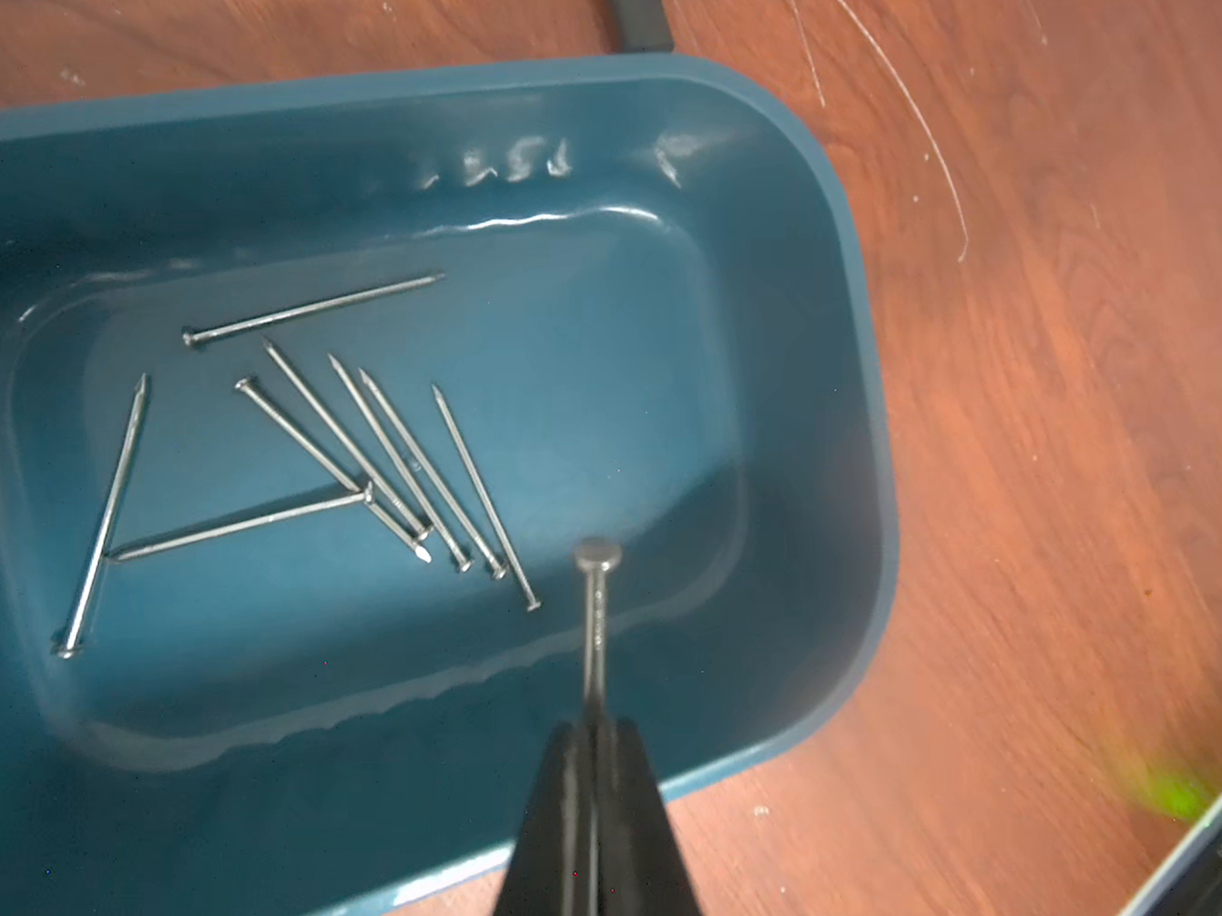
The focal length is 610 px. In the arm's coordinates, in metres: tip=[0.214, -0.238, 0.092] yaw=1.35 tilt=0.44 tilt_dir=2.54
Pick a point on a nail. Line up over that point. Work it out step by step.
Nail: pixel (194, 337)
Going straight down, the gripper lands at: (549, 539)
Gap right in the image ≈ -0.093 m
Gap up in the image ≈ 0.057 m
Image right, in the arm's axes = (cos(yaw), sin(yaw)) = (cos(1.35), sin(1.35)) = (0.219, 0.976)
Image up, in the arm's axes = (-sin(yaw), cos(yaw)) = (-0.976, 0.219)
Move = gap right × image right + gap up × image up = -0.093 × (0.219, 0.976) + 0.057 × (-0.976, 0.219) = (-0.076, -0.078) m
Goal = tip + move = (0.214, -0.238) + (-0.076, -0.078) = (0.138, -0.316) m
Length of the move = √((-0.076)² + (-0.078)²) = 0.109 m
Already lined up (within 0.02 m)? 0.109 ≥ 0.02, so no
